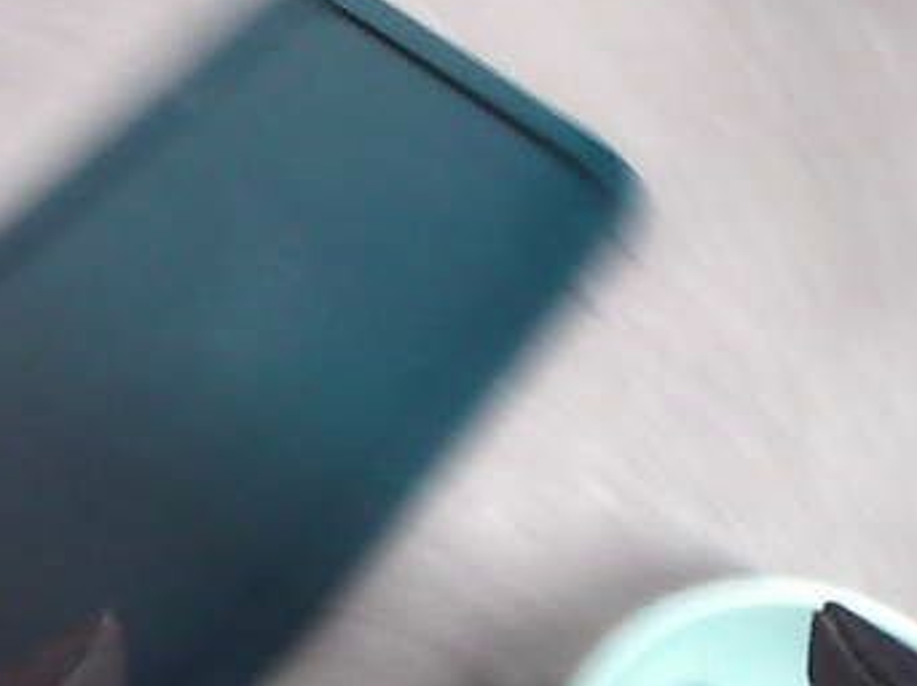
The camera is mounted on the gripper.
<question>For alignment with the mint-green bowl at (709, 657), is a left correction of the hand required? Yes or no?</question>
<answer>No.</answer>
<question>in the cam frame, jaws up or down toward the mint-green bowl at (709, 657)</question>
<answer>Down.</answer>
